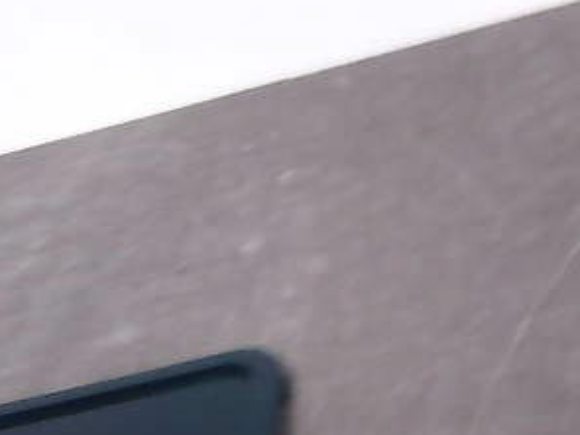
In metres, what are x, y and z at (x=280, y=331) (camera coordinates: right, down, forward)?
(-0.005, 0.052, 0.398)

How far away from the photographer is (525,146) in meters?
0.49

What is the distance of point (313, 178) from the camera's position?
1.765 ft

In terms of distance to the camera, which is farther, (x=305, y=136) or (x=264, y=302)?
(x=305, y=136)

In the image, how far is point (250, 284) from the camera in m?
0.44

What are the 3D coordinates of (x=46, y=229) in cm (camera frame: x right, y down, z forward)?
(-15.9, 0.8, 58.7)

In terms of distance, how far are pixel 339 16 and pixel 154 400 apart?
40.3 cm

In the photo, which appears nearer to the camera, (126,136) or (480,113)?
(480,113)

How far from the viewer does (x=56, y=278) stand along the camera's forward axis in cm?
51.6

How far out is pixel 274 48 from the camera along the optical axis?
0.70 meters

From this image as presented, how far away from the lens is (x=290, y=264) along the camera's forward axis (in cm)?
45.0

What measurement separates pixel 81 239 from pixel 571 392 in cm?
34.1

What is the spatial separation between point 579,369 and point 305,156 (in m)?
0.29

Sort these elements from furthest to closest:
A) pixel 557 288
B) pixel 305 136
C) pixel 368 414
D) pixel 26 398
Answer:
pixel 305 136, pixel 26 398, pixel 557 288, pixel 368 414

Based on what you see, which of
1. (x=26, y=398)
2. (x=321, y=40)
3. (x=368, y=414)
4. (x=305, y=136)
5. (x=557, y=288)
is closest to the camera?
(x=368, y=414)

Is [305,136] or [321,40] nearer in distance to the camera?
[305,136]

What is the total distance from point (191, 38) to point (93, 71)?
8.4cm

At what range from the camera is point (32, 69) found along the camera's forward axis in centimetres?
71.9

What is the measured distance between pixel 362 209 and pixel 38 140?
36.5 cm

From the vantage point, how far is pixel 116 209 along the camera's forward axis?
1.913 feet

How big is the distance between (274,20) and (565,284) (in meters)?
0.39

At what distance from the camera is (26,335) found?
1.521 feet

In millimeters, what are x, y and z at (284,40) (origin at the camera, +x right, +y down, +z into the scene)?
(-4, -136, 700)
